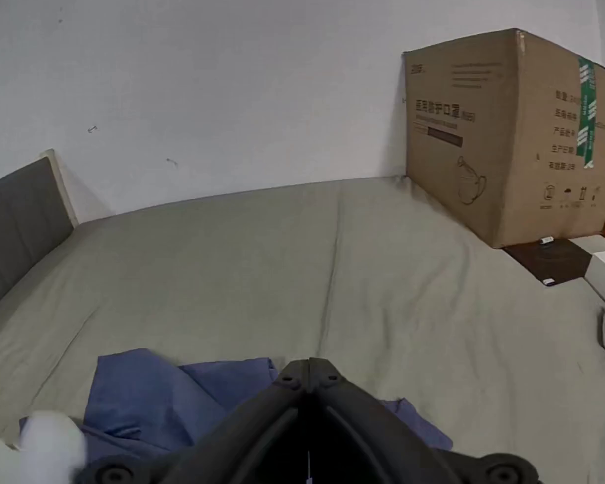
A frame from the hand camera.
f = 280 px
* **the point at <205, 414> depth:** 296 millimeters
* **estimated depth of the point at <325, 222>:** 749 millimeters
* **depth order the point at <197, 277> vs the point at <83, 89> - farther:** The point at <83, 89>
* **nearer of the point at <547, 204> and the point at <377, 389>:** The point at <377, 389>
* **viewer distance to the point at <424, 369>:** 332 millimeters
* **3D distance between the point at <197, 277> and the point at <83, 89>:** 995 millimeters
